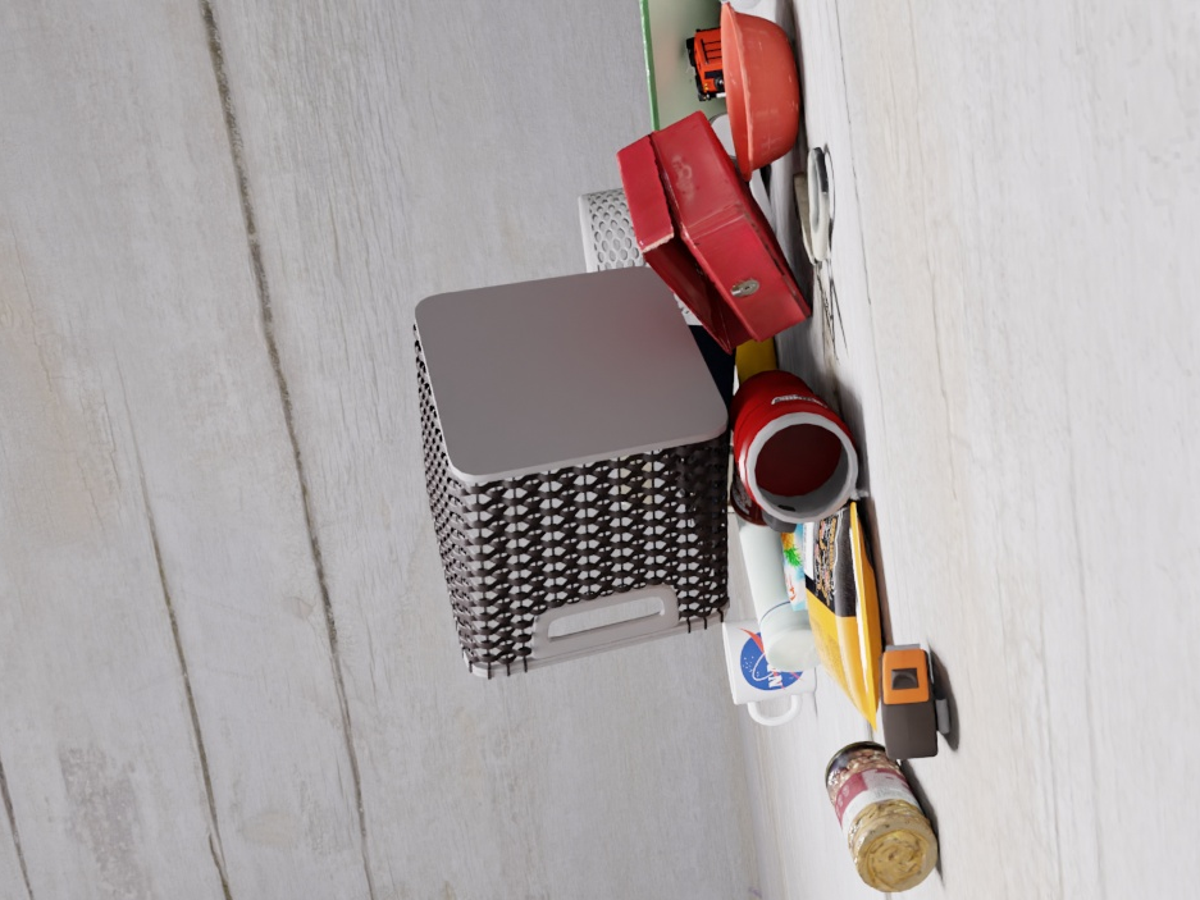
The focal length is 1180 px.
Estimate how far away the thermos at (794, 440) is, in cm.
90.1
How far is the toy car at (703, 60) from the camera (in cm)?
115.1
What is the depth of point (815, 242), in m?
0.840
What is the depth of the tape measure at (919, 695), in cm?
68.0
